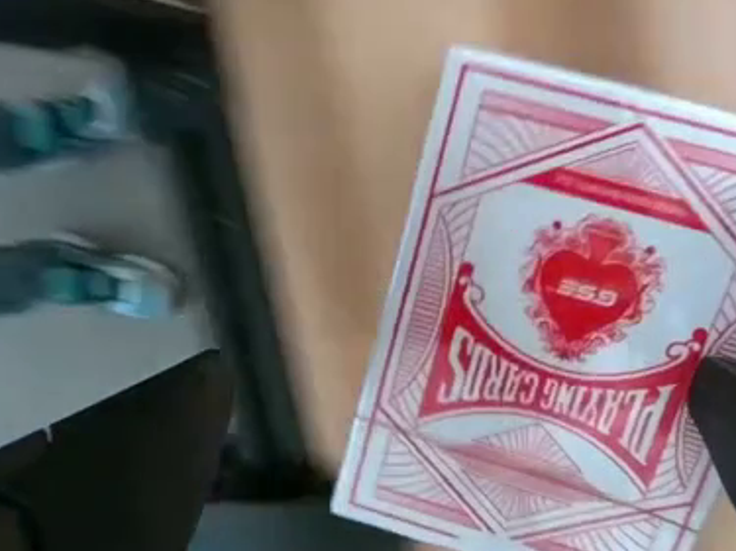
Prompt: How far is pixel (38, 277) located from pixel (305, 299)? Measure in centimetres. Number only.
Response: 5.5

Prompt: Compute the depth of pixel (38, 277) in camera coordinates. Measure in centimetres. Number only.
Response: 13.2

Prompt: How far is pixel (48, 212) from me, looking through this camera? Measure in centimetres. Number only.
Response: 13.2

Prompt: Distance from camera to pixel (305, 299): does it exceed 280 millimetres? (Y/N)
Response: N.

